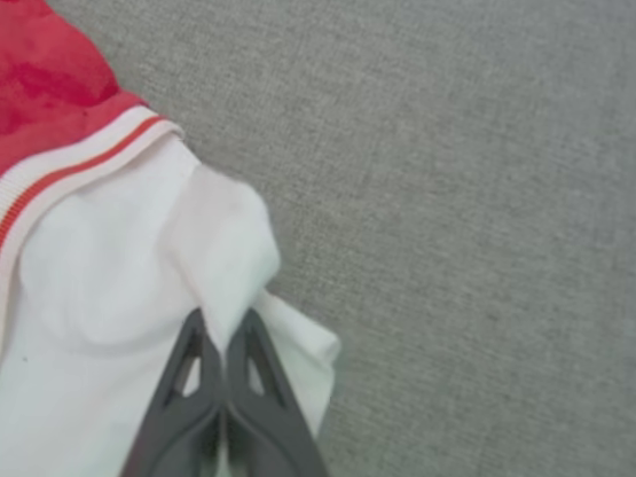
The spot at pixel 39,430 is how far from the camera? That's 12.3cm.
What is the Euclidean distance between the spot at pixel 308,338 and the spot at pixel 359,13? approx 12.8cm
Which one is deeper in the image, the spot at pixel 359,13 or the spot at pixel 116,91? The spot at pixel 359,13 lies farther out.
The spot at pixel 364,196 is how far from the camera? Roughly 17.3cm from the viewpoint.
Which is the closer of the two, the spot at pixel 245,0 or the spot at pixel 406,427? It's the spot at pixel 406,427.
